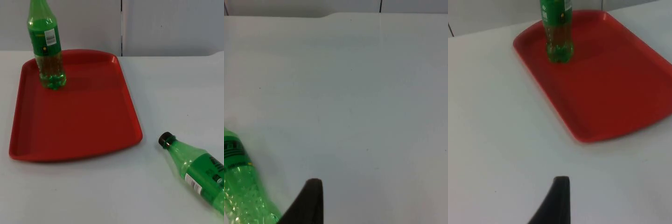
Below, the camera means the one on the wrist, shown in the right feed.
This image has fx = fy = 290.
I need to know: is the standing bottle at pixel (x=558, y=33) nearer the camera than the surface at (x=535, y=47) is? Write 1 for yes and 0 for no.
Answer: 1
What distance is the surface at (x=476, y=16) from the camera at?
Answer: I'd estimate 70.6 cm.
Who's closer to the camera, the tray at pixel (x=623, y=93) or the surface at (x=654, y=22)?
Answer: Pretty sure it's the tray at pixel (x=623, y=93).
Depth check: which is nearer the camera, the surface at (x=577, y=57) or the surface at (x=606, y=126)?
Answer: Closer: the surface at (x=606, y=126)
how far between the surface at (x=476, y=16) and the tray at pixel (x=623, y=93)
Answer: It's about 40.7 cm.
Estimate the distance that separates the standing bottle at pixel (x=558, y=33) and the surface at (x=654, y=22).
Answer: I'd say 28.9 cm.
